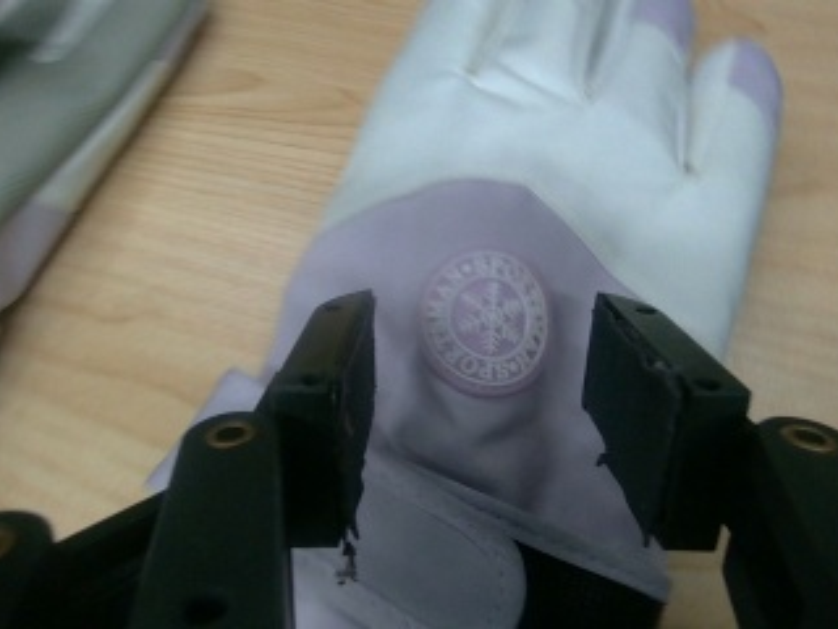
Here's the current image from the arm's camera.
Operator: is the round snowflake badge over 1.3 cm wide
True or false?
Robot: True
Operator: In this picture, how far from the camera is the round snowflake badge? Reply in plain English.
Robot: Roughly 12.5 cm from the viewpoint.
